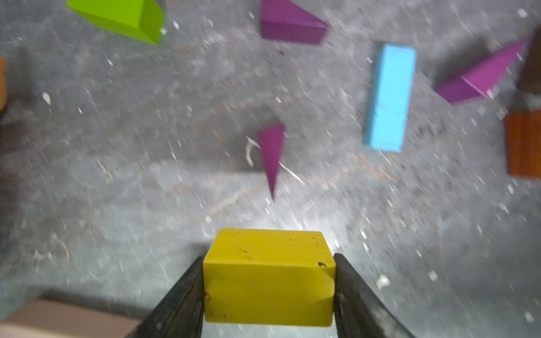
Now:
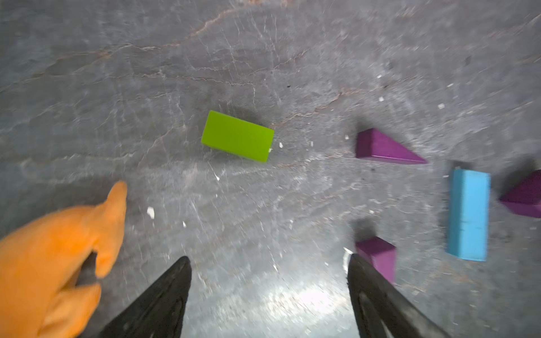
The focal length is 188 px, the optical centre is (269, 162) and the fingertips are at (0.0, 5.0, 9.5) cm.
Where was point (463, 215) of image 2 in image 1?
[379, 98]
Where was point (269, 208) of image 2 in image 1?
[165, 95]
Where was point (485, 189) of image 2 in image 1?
[411, 68]
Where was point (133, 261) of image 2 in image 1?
[34, 145]
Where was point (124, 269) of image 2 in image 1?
[27, 152]
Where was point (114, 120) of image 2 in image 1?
out of view
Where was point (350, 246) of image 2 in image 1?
[253, 136]
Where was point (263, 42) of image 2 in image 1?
out of view
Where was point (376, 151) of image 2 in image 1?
[267, 15]
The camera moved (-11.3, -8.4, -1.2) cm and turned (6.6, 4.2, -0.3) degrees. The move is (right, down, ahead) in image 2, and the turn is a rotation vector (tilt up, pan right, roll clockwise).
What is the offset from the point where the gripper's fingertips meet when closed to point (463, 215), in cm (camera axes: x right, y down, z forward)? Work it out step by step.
Match in image 1: (379, 98)
Lens distortion: small
Corrected for the turn = (379, 98) rotated by (-6.6, -4.2, 0.3) degrees = (358, 124)
Parallax in x = 358 - 463 = -105 px
Pixels from centre = 358 - 269 = 89 px
Depth = (focal length × move right - pixels from centre × move ahead) / parallax = (188 × (-11.3) - 89 × (-1.2)) / (-105) = (-2124.4 - (-106.8)) / (-105) = -2017.6 / (-105) = 19.2 cm
Right of the camera ≈ 19.9 cm
Down from the camera ≈ 5.2 cm
Offset = (right, down, depth) - fingertips = (19.9, 5.2, 19.2) - (0.0, 5.0, 9.5) = (19.9, 0.2, 9.7) cm
Would closing now pinch that exact spot? no
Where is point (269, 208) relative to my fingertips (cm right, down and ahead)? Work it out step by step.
Match in image 1: (165, 95)
Lens distortion: small
Corrected for the turn = (165, 95) rotated by (-6.6, -4.2, 0.3) degrees = (151, 116)
Parallax in x = 151 - 269 = -118 px
Pixels from centre = 151 - 269 = -118 px
Depth = (focal length × move right - pixels from centre × move ahead) / parallax = (188 × (-11.3) - (-118) × (-1.2)) / (-118) = (-2124.4 - 141.6) / (-118) = -2266 / (-118) = 19.2 cm
Right of the camera ≈ -0.1 cm
Down from the camera ≈ 4.4 cm
Offset = (right, down, depth) - fingertips = (-0.1, 4.4, 19.2) - (0.0, 5.0, 9.5) = (-0.1, -0.6, 9.7) cm
Would closing now pinch that exact spot? no
